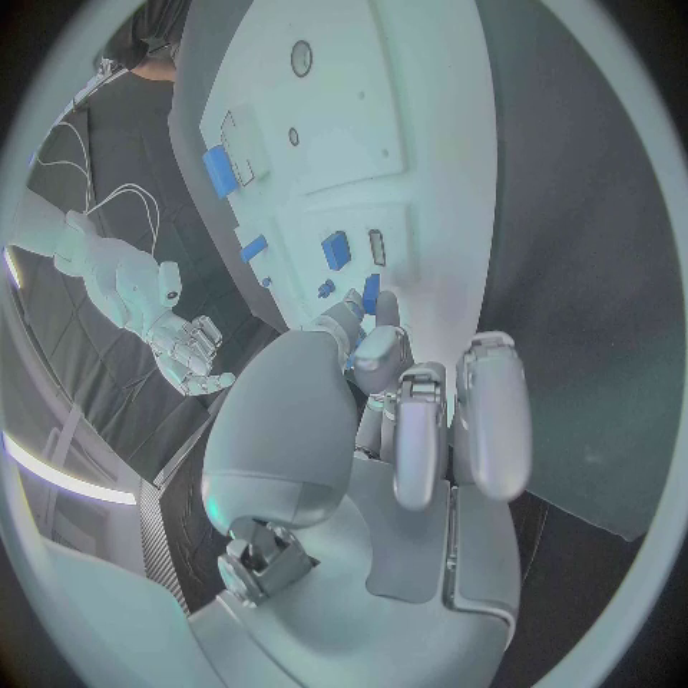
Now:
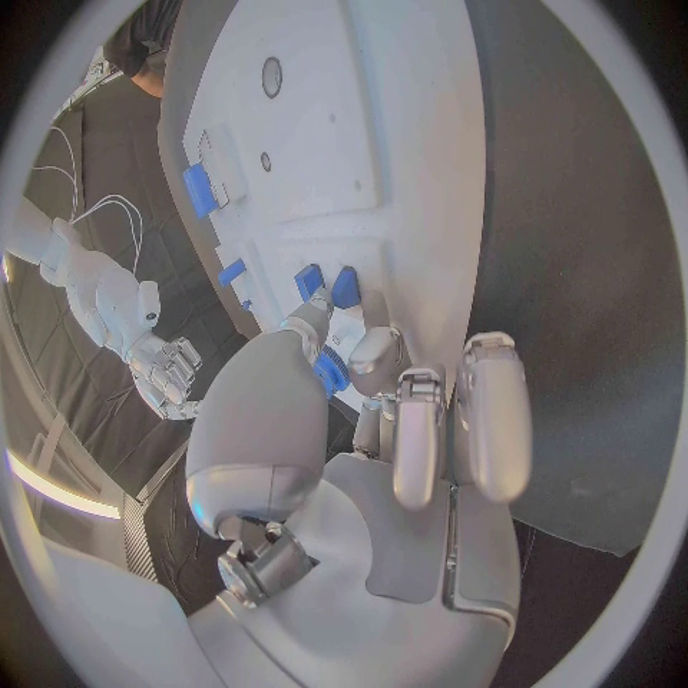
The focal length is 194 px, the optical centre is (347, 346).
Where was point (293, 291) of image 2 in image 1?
[317, 260]
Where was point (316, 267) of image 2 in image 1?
[341, 234]
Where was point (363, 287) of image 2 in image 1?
[388, 249]
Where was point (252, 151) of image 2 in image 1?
[279, 128]
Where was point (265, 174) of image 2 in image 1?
[292, 148]
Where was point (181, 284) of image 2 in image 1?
[196, 271]
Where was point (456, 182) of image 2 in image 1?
[473, 150]
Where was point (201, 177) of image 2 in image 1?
[222, 157]
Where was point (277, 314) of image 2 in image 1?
[296, 288]
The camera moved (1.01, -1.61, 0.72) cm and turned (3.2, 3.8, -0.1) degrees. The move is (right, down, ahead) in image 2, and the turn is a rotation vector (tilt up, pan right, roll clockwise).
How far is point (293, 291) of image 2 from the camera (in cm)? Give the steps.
In image 1: (317, 260)
Lens distortion: too large to triangulate
Depth by eye ≈ 20.3 cm
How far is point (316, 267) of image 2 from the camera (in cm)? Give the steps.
In image 1: (341, 234)
Lens distortion: too large to triangulate
Depth by eye ≈ 14.2 cm
